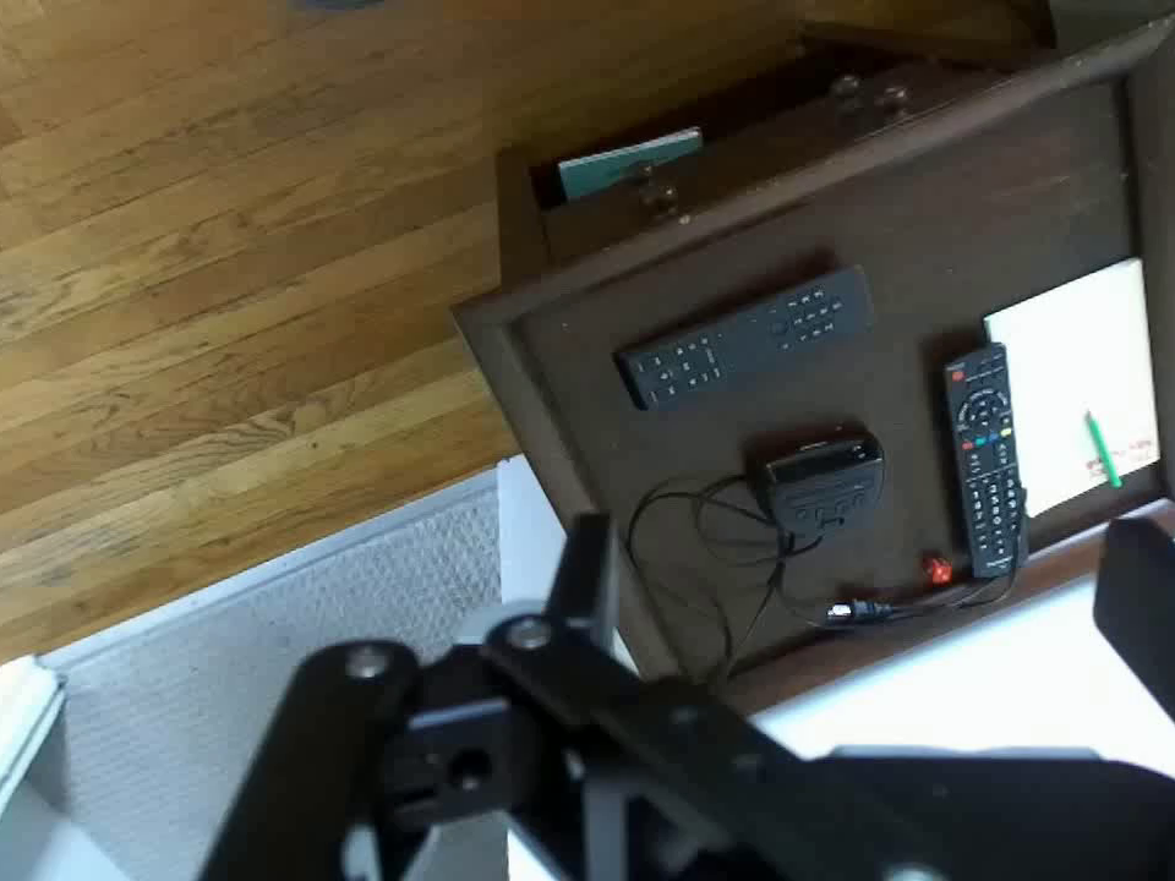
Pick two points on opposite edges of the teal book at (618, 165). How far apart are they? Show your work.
Real size ≈ 16.0 cm
Opposite edges: (562, 182), (701, 142)
Size in pixels = √((701 − 562)² + (182 − 142)²) = 145 px
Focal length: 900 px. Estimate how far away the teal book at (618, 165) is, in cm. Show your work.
Distance from the camera = focal length × real size / size in pixels = 900 × 16.0 / 145 = 99.3 cm
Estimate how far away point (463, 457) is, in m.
1.373
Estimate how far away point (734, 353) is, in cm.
62.3
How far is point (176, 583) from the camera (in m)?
1.384
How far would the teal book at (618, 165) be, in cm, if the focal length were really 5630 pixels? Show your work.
Distance from the camera = focal length × real size / size in pixels = 5630 × 16.0 / 145 = 621.2 cm
